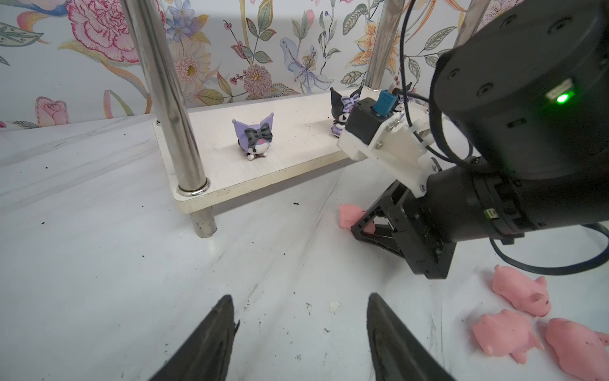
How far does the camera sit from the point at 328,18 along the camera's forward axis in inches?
25.93

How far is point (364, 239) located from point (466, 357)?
0.125 metres

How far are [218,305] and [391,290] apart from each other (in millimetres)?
196

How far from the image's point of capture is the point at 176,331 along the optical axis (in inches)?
7.09

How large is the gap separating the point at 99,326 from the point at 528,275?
439mm

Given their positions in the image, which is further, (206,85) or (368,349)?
(206,85)

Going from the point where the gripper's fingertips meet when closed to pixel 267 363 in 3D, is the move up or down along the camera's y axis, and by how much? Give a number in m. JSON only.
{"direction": "down", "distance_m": 0.081}

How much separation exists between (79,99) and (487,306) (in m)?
0.749

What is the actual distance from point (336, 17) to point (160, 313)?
0.798m

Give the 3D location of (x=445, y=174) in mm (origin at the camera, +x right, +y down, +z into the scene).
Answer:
(116, -8, 172)

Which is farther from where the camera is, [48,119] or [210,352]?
[48,119]

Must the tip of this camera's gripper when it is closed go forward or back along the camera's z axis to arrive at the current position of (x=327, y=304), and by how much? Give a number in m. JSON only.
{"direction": "forward", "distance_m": 0.112}

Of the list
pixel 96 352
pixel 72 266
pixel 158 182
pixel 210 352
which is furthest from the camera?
pixel 158 182

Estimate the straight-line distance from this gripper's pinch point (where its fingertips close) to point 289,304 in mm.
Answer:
123

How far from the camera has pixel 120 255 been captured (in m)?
0.226

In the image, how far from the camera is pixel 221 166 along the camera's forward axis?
9.66 inches

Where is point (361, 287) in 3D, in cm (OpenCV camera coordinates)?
(6.2, 9.9, 22.1)

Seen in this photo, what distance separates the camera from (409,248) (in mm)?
180

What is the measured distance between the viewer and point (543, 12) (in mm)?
92

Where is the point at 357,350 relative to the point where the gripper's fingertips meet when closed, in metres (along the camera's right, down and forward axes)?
(0.048, 0.080, 0.086)

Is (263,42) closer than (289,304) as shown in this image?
No

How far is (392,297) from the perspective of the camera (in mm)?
216

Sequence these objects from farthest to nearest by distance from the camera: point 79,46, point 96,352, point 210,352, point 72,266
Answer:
point 79,46, point 72,266, point 96,352, point 210,352

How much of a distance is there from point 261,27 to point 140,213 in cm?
53.3

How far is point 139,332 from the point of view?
0.177 meters

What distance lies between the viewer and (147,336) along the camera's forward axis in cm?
17.6

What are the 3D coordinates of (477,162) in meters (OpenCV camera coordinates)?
(0.127, -0.015, 0.153)
